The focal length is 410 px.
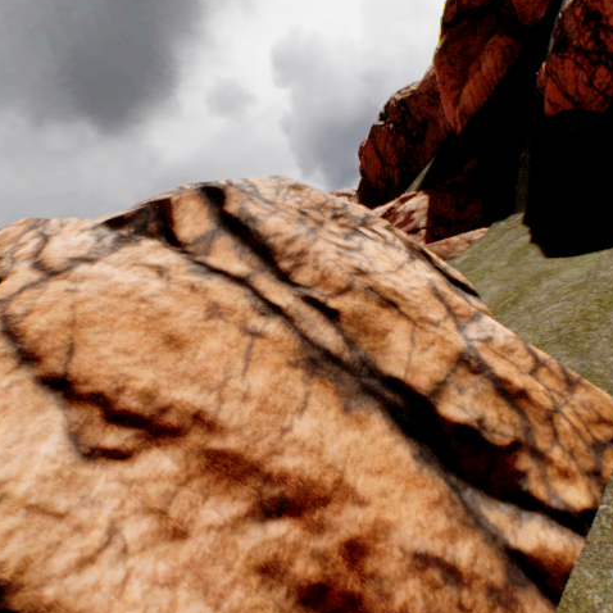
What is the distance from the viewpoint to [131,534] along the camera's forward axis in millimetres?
3620

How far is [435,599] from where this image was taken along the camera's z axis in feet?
13.5

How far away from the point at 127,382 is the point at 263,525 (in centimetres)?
215

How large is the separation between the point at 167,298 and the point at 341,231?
3.50 m

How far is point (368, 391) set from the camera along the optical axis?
5.34 meters

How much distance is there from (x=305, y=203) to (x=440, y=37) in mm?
32286

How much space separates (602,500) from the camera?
5.27m

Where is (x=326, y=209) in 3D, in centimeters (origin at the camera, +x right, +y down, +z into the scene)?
(46, -226, 984)

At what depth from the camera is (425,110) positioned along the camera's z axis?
48.6m

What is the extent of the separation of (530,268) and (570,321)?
14.7ft

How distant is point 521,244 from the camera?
52.2ft

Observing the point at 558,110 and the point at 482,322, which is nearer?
the point at 482,322

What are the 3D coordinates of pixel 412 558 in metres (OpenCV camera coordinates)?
(1.14, 2.73, 4.28)

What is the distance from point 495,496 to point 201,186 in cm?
636

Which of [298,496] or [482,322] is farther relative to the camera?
[482,322]

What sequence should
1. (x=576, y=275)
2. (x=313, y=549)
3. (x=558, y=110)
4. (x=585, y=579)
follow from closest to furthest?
1. (x=313, y=549)
2. (x=585, y=579)
3. (x=576, y=275)
4. (x=558, y=110)

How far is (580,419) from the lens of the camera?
19.9 feet

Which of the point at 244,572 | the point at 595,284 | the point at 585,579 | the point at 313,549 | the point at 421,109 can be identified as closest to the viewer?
the point at 244,572

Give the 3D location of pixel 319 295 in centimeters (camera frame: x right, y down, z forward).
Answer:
(20, -15, 618)

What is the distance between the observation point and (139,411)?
442 centimetres

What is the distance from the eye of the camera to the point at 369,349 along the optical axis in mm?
5739

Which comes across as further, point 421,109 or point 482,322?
point 421,109

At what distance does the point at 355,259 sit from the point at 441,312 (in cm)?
167
